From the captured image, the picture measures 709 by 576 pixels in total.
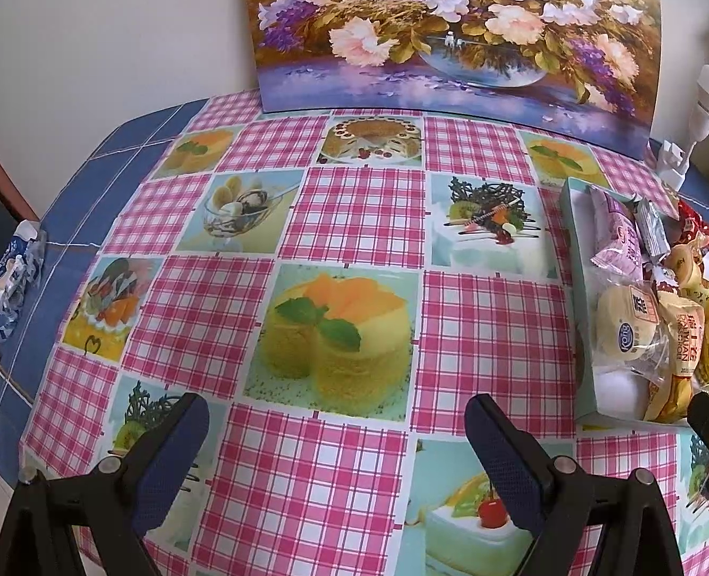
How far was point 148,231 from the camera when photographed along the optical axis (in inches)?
12.34

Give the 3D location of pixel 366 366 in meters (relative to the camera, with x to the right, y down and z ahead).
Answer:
(0.008, 0.052, 0.214)

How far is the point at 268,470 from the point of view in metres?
0.18

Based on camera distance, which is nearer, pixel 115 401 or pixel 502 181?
pixel 115 401

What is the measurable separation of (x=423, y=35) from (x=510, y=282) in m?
0.32

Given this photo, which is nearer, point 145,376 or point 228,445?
point 228,445

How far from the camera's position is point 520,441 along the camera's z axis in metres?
0.07

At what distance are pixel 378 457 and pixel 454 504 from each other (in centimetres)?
5.8

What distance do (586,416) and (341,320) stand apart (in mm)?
188

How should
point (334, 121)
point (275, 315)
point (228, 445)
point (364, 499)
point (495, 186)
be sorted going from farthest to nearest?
point (334, 121)
point (495, 186)
point (275, 315)
point (228, 445)
point (364, 499)

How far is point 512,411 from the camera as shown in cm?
18.7

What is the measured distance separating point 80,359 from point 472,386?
0.35 metres

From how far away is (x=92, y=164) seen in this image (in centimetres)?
46.0

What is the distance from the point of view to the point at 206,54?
1.430 ft

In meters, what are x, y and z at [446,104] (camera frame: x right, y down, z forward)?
(0.124, -0.243, 0.370)

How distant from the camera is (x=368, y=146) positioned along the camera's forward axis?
34.5 centimetres

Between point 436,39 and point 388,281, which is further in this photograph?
point 436,39

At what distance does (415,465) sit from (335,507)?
5.6cm

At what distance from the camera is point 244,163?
0.36 metres

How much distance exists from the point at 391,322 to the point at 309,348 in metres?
0.06

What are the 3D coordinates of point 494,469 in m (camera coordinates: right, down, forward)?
(0.043, 0.053, 0.080)

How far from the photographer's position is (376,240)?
0.27 meters

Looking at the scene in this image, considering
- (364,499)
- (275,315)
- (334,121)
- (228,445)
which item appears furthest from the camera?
(334,121)
